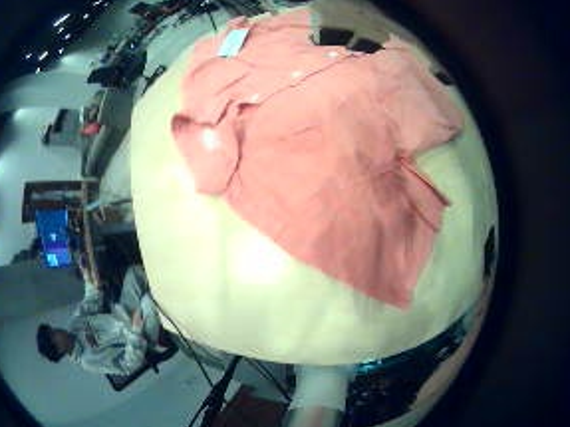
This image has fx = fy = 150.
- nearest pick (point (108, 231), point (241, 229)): Point (241, 229).
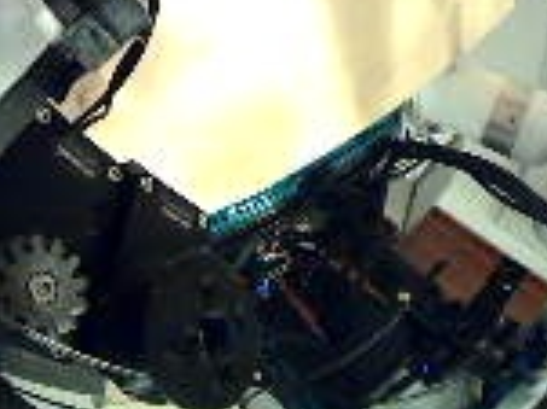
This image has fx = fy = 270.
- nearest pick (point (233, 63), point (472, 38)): Point (233, 63).
